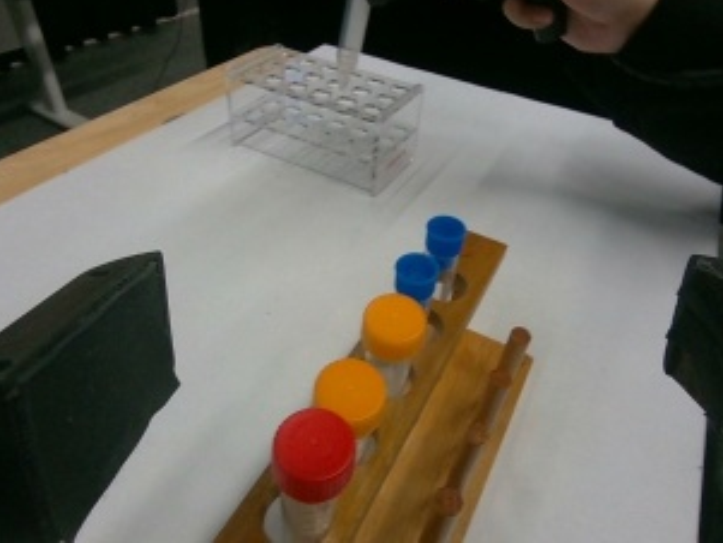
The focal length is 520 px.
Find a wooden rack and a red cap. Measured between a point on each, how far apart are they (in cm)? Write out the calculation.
Wooden rack: at (407, 500), depth ≈ 23.5 cm
Red cap: at (315, 440), depth ≈ 12.8 cm
Offset across the image ≈ 7.2 cm
Depth offset = 23.5 - 12.8 = 10.7 cm
Distance = √(offset across the image² + depth offset²) = √(7.2² + 10.7²) = 12.9 cm
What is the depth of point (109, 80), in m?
2.029
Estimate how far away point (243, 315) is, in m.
0.332
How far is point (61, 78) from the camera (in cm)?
201.5
